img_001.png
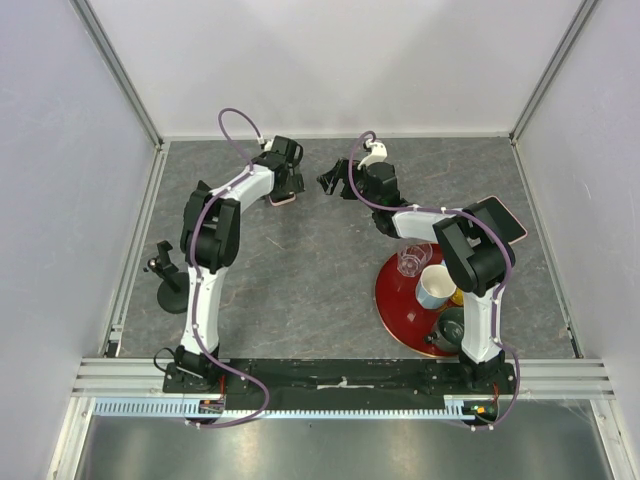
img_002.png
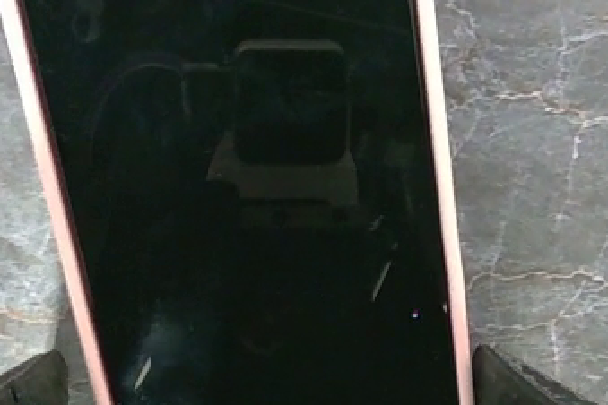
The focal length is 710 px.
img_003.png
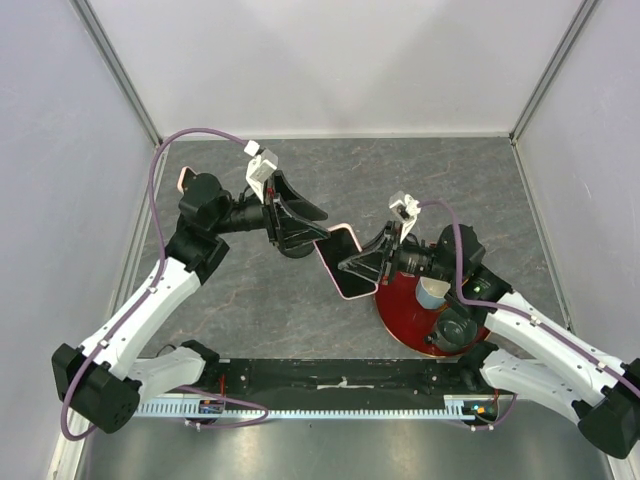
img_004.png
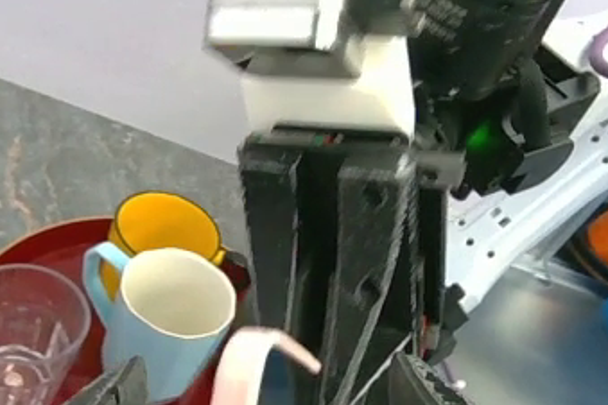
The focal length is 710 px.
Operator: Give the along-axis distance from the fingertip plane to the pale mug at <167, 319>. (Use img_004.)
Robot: Approximately 8.0 in.
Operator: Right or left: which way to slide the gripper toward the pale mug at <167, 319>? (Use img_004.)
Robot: Left.
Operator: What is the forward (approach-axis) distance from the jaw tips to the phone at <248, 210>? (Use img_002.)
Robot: Close to 0.6 in.
